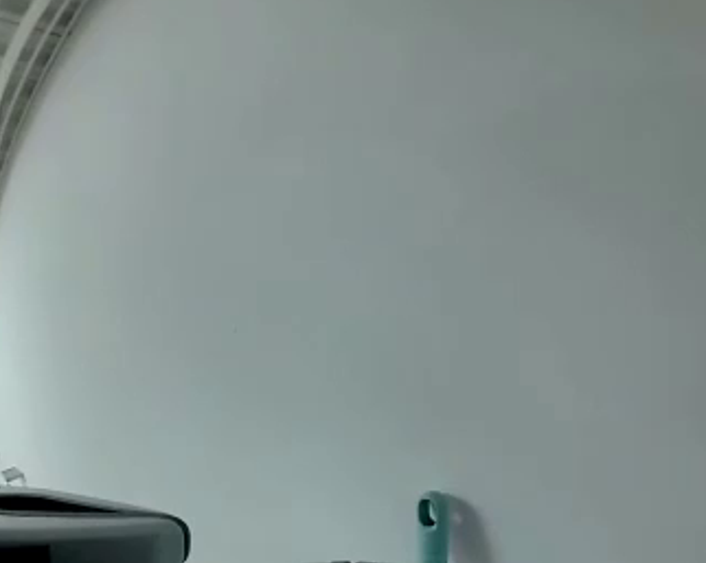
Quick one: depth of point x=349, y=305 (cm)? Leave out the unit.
24.5
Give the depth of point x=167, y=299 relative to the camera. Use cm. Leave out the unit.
35.8
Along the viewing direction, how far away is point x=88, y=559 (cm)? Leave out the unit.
6.1
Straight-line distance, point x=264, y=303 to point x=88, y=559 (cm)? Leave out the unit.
23.3
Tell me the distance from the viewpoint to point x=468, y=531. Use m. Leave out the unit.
0.175
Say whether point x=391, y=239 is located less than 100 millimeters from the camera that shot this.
No.
